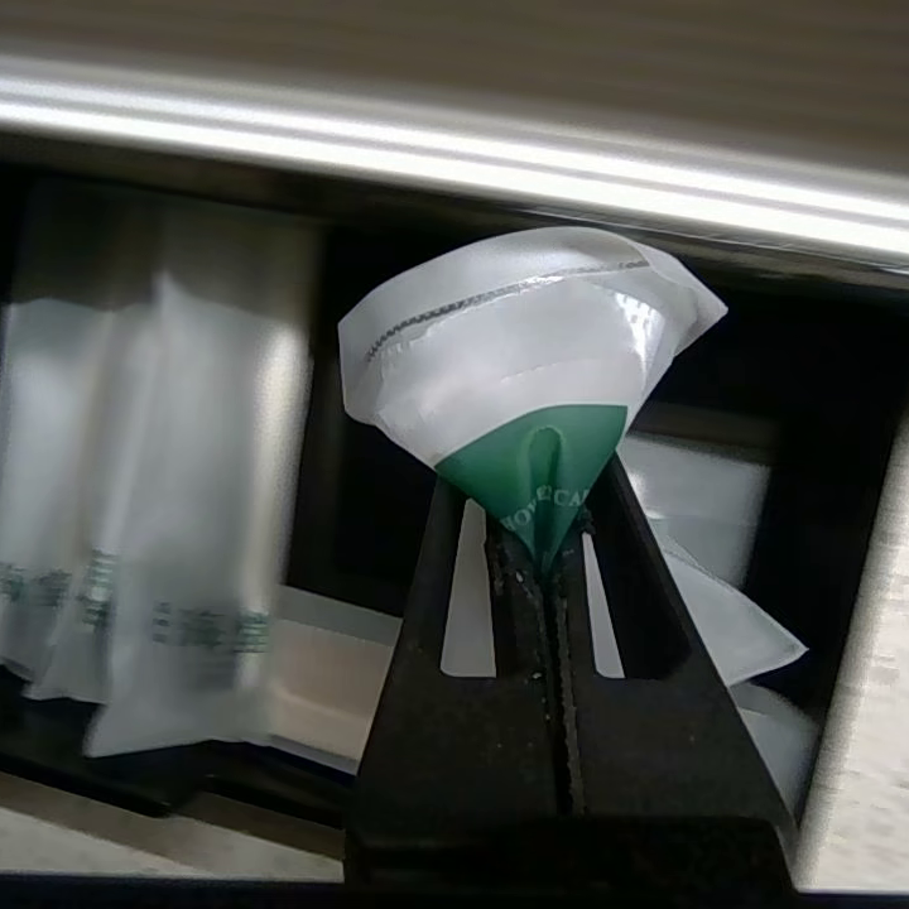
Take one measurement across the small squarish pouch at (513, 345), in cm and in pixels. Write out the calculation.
Actual size ≈ 4.2 cm
Edges: (430, 466), (594, 229)
Apparent size = √((594 − 430)² + (466 − 229)²) = 288 px
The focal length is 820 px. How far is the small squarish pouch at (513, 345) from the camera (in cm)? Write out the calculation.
Depth = focal length × actual size ÷ apparent size = 820 × 4.2 ÷ 288 = 12.0 cm
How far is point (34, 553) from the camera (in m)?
0.193
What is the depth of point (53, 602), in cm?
19.3
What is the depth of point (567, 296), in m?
0.114
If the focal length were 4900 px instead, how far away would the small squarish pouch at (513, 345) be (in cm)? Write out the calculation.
Depth = focal length × actual size ÷ apparent size = 4900 × 4.2 ÷ 288 = 71.5 cm
